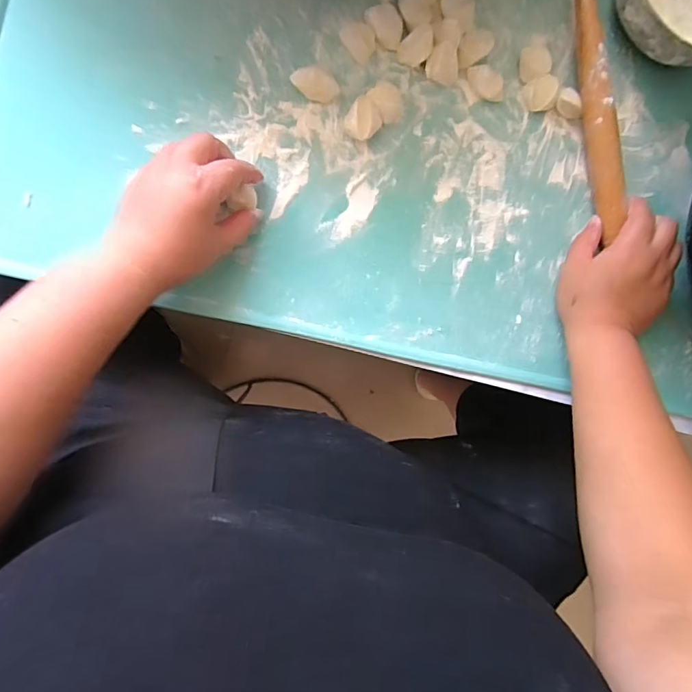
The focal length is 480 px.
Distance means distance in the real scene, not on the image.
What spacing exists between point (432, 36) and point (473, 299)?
8.50 inches

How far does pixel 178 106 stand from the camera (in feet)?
1.24

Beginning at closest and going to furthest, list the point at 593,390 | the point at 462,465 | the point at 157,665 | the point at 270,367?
the point at 157,665, the point at 593,390, the point at 462,465, the point at 270,367

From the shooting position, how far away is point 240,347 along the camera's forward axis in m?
0.94

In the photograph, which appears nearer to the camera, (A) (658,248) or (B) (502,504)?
(A) (658,248)

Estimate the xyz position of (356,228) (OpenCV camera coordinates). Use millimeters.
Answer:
(9, -98, 395)

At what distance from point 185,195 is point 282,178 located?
0.10 meters

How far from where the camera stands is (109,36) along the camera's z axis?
379mm

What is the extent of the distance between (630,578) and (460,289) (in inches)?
9.37

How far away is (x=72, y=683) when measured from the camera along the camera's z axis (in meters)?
0.15

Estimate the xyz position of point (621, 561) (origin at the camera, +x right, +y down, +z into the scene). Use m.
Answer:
(0.177, 0.138, 0.302)

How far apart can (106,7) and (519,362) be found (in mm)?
442

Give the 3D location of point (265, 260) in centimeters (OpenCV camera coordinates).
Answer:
(-6.4, -6.9, 38.4)

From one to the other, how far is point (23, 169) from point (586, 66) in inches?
18.09

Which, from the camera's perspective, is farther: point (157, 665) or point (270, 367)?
point (270, 367)

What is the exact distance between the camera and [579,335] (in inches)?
15.06

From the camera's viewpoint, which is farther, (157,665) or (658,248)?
(658,248)

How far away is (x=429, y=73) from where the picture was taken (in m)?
0.40

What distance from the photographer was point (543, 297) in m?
0.42

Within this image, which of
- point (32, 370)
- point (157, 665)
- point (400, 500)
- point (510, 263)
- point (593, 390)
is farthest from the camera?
point (510, 263)

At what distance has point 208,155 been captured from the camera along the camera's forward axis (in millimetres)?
336

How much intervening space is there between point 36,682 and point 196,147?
30.0 centimetres

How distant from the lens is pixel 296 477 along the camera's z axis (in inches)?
12.14
